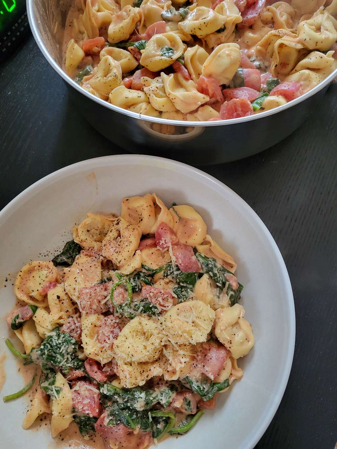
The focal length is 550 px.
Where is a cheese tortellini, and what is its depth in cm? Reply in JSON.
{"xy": [234, 330], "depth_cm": 37.1}
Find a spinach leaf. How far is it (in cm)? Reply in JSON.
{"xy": [58, 352], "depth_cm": 37.3}
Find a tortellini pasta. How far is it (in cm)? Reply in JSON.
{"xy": [61, 407], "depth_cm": 36.4}
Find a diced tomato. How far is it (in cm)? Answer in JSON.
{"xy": [211, 359], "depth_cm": 36.8}
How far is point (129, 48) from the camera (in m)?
0.413
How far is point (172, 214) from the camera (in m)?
0.401
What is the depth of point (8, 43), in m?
0.442
